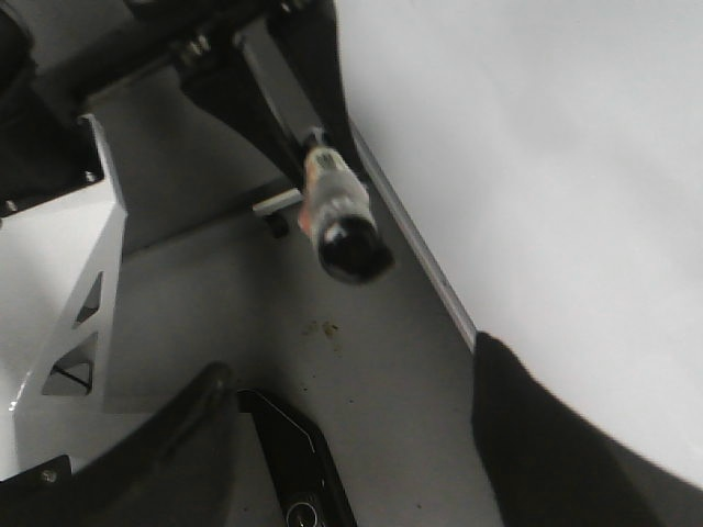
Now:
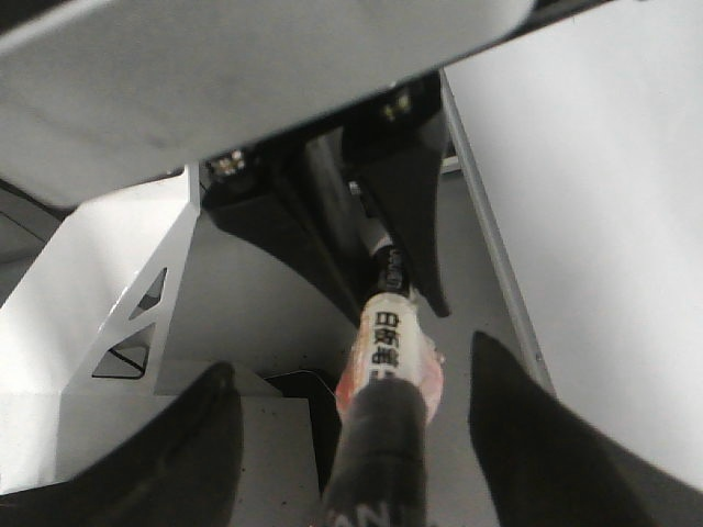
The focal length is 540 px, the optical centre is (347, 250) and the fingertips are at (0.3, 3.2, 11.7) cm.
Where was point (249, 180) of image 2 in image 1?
[215, 58]
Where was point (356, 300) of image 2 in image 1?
[298, 161]
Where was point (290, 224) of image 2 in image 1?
[246, 96]
